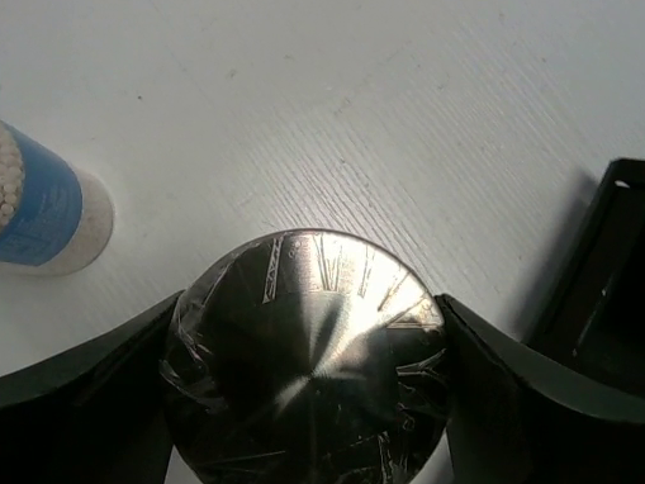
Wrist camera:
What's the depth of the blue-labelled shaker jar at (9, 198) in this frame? That's 0.170 metres.
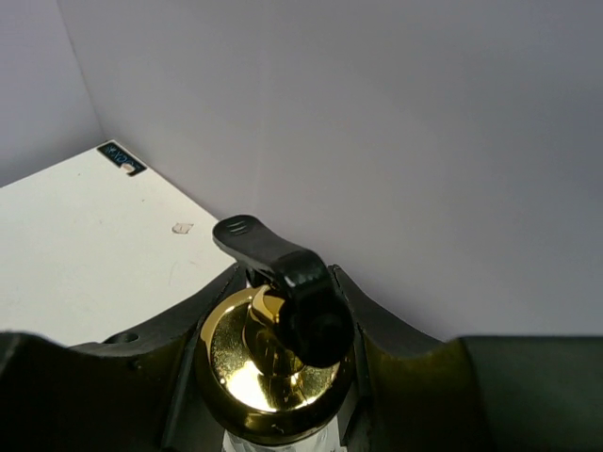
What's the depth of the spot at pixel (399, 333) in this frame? That's 0.079 metres.
